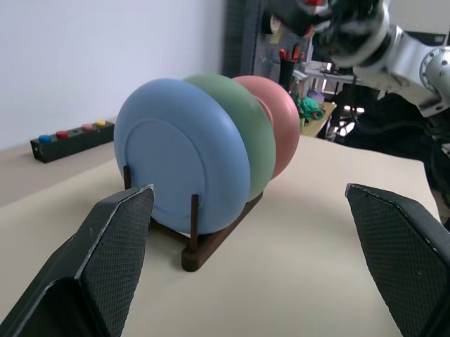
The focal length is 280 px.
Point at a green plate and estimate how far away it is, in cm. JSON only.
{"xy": [246, 111], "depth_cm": 28.4}
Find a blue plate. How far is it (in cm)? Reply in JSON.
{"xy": [180, 143], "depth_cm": 25.8}
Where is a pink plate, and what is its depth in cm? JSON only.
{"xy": [266, 87], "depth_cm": 34.9}
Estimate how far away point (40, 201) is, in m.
0.384
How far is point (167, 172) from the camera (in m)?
0.281
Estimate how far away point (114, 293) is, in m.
0.069
